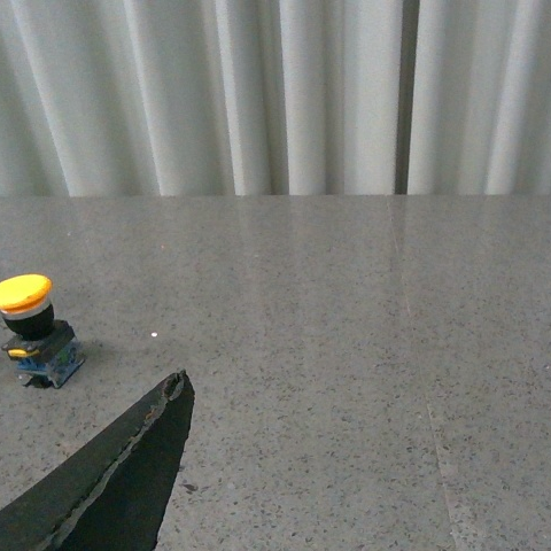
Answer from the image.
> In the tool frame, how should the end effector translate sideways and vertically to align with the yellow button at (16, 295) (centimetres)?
left by 21.2 centimetres, down by 8.8 centimetres
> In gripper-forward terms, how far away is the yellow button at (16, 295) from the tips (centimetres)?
17.7 centimetres
